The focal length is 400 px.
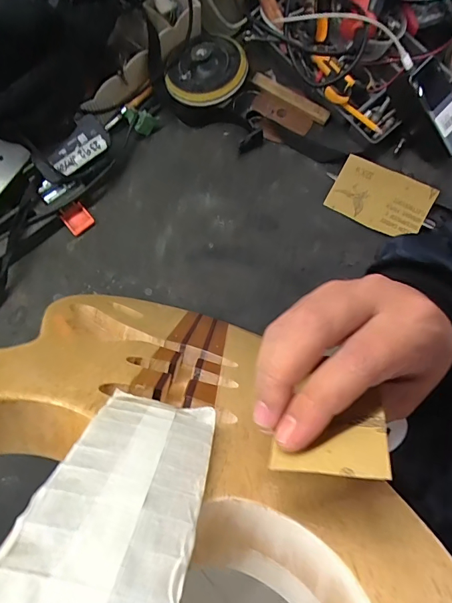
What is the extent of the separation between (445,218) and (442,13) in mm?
295

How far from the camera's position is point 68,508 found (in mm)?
134

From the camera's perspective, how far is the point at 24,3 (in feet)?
1.333

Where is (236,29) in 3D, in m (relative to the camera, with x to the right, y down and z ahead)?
(0.015, -0.396, 0.585)

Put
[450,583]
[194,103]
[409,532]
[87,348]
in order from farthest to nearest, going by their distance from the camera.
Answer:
[194,103]
[87,348]
[409,532]
[450,583]

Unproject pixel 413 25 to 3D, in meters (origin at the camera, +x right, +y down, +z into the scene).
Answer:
(0.271, -0.398, 0.580)

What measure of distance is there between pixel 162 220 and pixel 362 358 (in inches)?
18.31

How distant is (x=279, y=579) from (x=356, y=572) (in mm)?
39

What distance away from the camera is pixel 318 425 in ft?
0.524

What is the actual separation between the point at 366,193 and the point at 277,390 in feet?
1.609

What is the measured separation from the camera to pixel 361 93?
1.899 feet

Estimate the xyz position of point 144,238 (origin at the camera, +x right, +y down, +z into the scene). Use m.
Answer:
(-0.119, -0.092, 0.584)

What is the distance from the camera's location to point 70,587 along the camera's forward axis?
0.106 metres

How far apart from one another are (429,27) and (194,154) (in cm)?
38.9

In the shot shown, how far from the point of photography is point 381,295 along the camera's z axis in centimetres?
18.8

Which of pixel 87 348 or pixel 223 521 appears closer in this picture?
pixel 223 521

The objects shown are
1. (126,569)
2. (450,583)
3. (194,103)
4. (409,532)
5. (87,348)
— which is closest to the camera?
(126,569)

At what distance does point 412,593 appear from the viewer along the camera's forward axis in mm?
145

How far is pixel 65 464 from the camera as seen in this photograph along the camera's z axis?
0.157 metres

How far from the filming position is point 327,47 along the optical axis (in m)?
0.607

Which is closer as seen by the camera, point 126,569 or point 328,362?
point 126,569

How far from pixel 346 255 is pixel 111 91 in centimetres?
40.1

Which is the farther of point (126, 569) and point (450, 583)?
point (450, 583)
